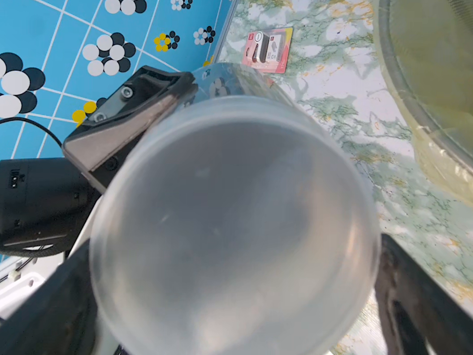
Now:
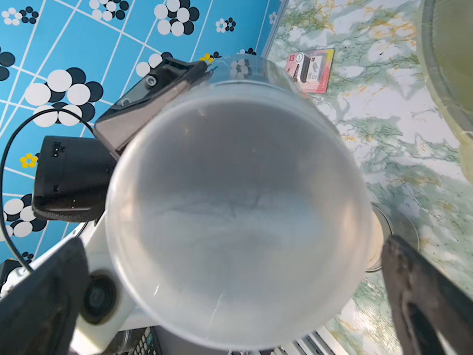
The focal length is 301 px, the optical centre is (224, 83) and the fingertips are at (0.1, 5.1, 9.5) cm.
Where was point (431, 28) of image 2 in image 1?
[388, 13]
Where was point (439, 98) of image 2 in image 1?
[395, 89]
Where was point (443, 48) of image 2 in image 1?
[399, 35]
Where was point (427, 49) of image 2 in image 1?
[384, 36]
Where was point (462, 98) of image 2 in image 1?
[417, 89]
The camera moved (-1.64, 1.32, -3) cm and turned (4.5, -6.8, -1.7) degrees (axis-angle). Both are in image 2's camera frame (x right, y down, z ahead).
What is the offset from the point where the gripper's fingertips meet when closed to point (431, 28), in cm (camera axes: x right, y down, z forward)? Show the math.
Same point in image 1: (388, 13)
Lens distortion: small
Corrected for the turn = (388, 13) rotated by (-4.5, 6.8, 1.7) degrees = (437, 39)
Shift in y = 39 - 28 = 11 px
Pixels from centre = 39 - 83 = -44 px
Depth = (focal length · move down - pixels from centre · move ahead) / shift = (301 · 1.32 - (-44) · (-3)) / 11 = (397.32 - 132) / 11 = 265.32 / 11 = 24.1 cm
Right of the camera ≈ 16.5 cm
Down from the camera ≈ -4.0 cm
Offset = (right, down, depth) - fingertips = (16.5, -4.0, 24.1) - (0.1, 5.1, 9.5) = (16.4, -9.1, 14.6) cm
Between the fingers? no
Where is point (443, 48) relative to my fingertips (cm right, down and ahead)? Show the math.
Same point in image 1: (399, 35)
Lens distortion: small
Corrected for the turn = (399, 35) rotated by (-4.5, 6.8, 1.7) degrees = (450, 62)
Shift in y = 62 - 48 = 14 px
Pixels from centre = 62 - 83 = -21 px
Depth = (focal length · move down - pixels from centre · move ahead) / shift = (301 · 1.32 - (-21) · (-3)) / 14 = (397.32 - 63) / 14 = 334.32 / 14 = 23.9 cm
Right of the camera ≈ 17.3 cm
Down from the camera ≈ -2.5 cm
Offset = (right, down, depth) - fingertips = (17.3, -2.5, 23.9) - (0.1, 5.1, 9.5) = (17.2, -7.6, 14.4) cm
Between the fingers? no
